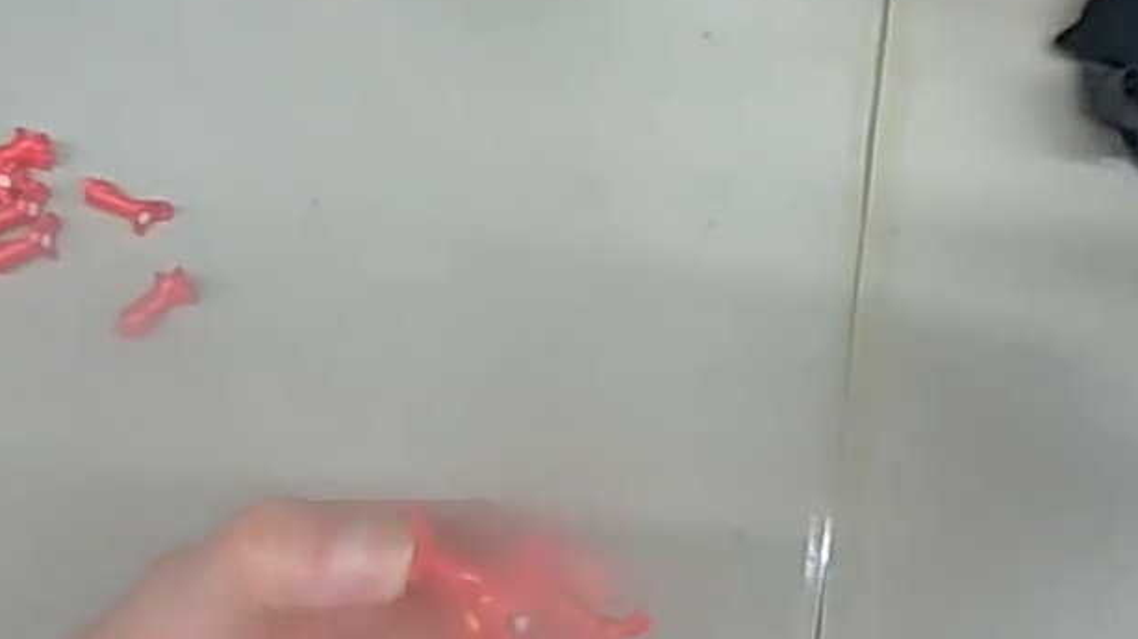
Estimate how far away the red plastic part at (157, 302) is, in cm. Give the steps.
Opposite edges: (117, 330), (193, 277)
Physical size ≈ 2.5 cm
Size in pixels = √((193 - 117)² + (330 - 277)²) = 93 px
Focal length ≈ 1240 px
Depth = focal length × physical size / size in pixels = 1240 × 2.5 / 93 = 33.3 cm
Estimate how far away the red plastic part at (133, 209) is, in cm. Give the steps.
Opposite edges: (80, 184), (173, 217)
Physical size ≈ 2.6 cm
Size in pixels = √((173 - 80)² + (217 - 184)²) = 99 px
Depth = focal length × physical size / size in pixels = 1240 × 2.6 / 99 = 32.6 cm
